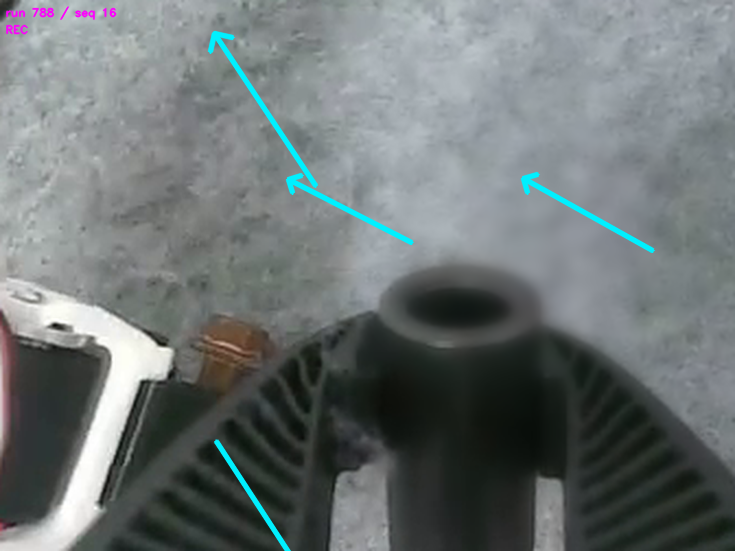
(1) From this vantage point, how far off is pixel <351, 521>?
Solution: Measured from the camera, pixel <351, 521> is 24.0 centimetres away.
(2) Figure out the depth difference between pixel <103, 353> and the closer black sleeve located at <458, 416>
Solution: Behind the black sleeve located at <458, 416>, at a greater camera distance, sits pixel <103, 353>, by 8.7 centimetres.
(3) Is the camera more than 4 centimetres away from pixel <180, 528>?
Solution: Yes
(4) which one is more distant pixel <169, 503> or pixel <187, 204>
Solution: Depth comparison of pixel <169, 503> and pixel <187, 204>: the farther is pixel <187, 204>.
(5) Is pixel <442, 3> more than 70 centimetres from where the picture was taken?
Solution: No
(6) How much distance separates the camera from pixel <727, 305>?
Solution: Seen from the camera, pixel <727, 305> lies at a depth of 21.6 centimetres.
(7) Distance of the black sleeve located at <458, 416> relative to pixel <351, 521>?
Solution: Measured in 3D, the distance from pixel <351, 521> to the black sleeve located at <458, 416> is 13.2 centimetres.
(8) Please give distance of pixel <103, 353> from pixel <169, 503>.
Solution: A straight line from pixel <103, 353> to pixel <169, 503> would be 11.1 centimetres long.
